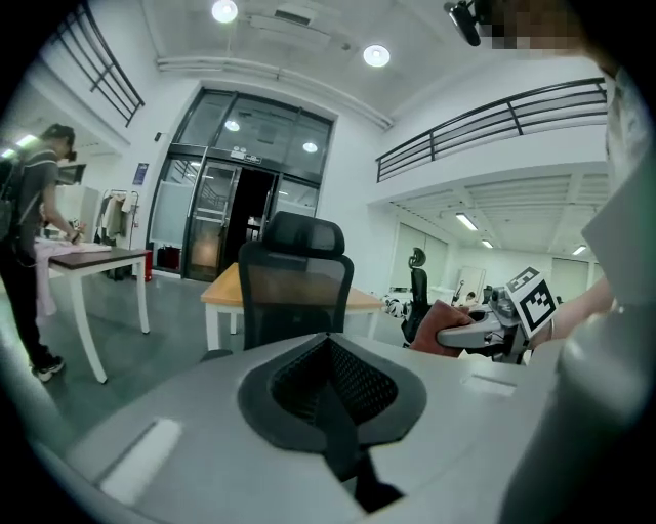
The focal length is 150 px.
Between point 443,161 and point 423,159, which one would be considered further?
point 423,159

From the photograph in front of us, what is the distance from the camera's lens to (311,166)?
3.269 metres

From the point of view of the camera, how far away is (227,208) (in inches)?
103.89

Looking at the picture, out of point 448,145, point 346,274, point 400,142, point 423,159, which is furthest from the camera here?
point 400,142

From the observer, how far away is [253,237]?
3.067 meters

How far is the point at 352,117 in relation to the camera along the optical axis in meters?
3.150

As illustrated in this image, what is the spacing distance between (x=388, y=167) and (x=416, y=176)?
1.083m

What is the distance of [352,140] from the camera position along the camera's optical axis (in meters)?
3.236

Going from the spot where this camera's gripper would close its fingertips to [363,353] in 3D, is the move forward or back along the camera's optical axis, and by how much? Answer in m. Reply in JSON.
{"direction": "back", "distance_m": 0.030}

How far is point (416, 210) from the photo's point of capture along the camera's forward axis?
3823mm

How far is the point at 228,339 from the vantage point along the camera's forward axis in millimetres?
1259

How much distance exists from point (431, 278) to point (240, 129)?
6994 mm

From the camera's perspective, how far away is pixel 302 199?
3317 mm

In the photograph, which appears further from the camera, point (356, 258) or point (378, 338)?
point (356, 258)

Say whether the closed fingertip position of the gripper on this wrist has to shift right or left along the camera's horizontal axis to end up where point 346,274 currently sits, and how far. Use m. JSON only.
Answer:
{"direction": "right", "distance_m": 0.085}

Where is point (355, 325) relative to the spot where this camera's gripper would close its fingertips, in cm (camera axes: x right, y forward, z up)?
(43.7, 227.3, -100.9)

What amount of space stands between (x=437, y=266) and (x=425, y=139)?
4.277 meters

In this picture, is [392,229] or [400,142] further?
[392,229]

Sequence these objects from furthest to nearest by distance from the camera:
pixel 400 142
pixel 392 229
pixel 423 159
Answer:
pixel 392 229, pixel 400 142, pixel 423 159

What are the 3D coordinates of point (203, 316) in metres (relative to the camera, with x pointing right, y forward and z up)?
(-1.483, 1.507, -0.674)

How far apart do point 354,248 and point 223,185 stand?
3.064 metres

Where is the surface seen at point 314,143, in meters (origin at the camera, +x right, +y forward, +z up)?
(-0.325, 3.227, 2.833)

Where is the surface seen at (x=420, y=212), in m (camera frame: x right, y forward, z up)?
(2.598, 3.858, 1.353)

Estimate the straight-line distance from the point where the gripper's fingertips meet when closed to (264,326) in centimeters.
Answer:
54.4

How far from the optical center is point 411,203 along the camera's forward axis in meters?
3.480

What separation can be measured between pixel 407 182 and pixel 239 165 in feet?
10.915

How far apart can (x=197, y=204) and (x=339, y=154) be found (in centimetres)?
321.7
